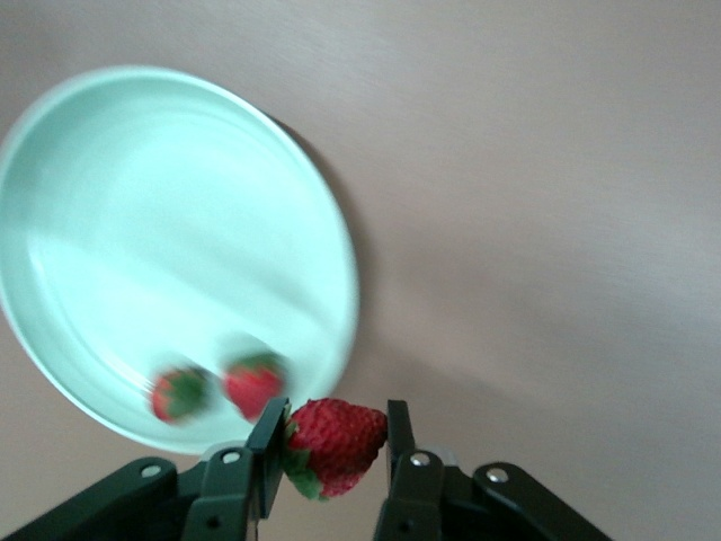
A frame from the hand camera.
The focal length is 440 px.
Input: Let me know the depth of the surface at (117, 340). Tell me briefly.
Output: Depth: 10.2 inches.
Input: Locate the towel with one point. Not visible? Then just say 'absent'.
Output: absent
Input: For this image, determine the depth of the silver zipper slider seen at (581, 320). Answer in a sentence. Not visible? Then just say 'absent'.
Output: absent
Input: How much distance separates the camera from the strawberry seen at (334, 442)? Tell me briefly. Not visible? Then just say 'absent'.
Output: About 5.2 inches.
